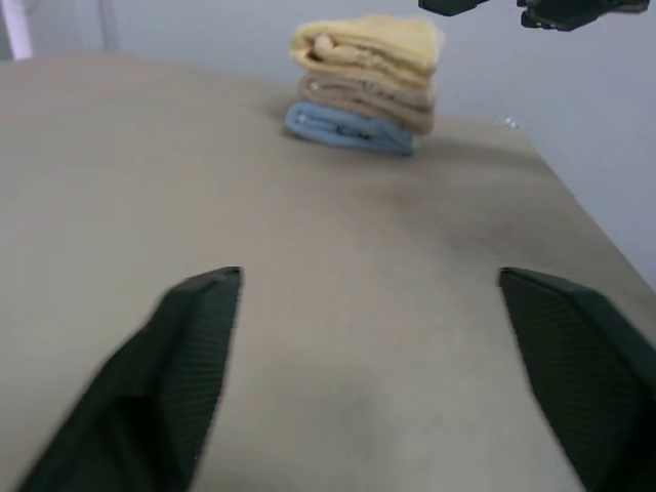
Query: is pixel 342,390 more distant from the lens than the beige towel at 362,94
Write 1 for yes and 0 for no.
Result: 0
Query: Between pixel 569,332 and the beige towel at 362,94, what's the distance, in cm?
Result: 38 cm.
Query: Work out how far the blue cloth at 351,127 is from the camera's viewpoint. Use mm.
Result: 432 mm.
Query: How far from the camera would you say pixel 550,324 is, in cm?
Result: 8 cm.
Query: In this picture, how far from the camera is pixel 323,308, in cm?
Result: 22 cm.
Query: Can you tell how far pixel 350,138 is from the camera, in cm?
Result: 44 cm.
